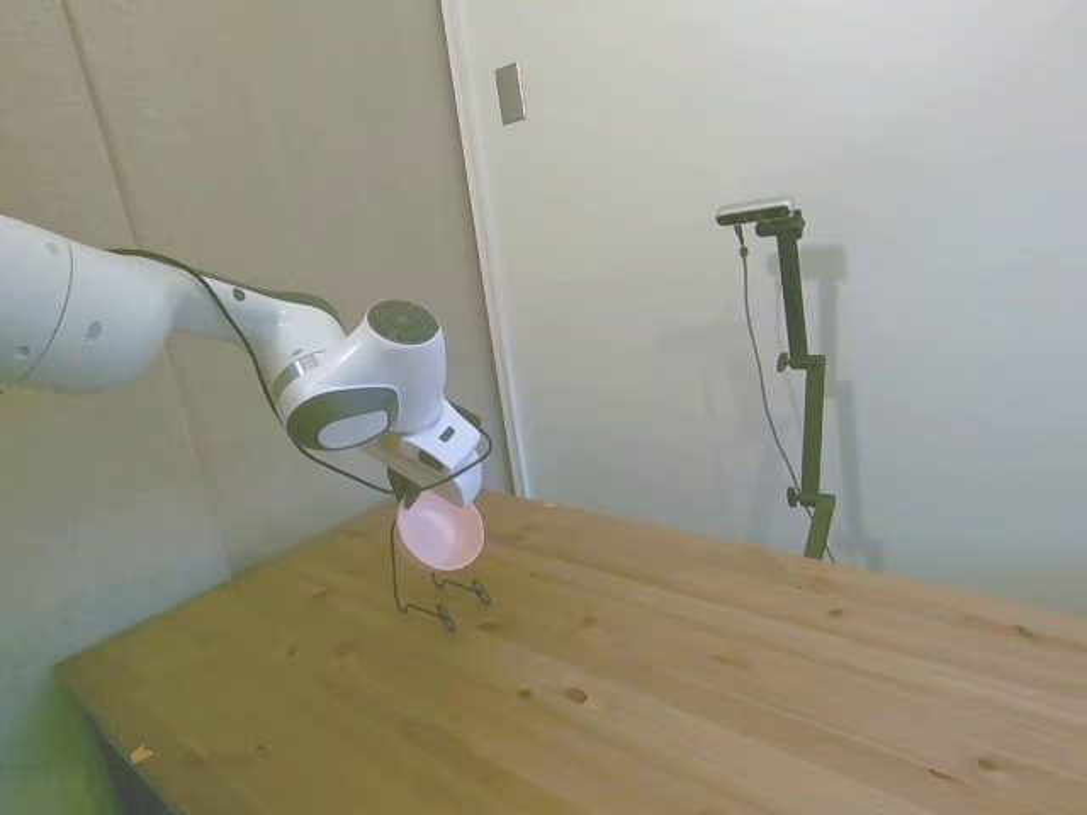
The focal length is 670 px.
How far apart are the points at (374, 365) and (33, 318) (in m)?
0.271
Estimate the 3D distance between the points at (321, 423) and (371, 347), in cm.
8.6
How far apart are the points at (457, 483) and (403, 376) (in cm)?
16.4
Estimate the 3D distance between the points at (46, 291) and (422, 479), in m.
0.454
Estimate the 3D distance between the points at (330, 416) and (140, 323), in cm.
18.9
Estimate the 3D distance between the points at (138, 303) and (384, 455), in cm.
38.5
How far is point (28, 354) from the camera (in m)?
0.431
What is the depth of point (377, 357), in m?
0.638
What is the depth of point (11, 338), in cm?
41.9
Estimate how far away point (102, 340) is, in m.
0.453
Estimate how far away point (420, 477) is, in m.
0.814
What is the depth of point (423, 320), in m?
0.662
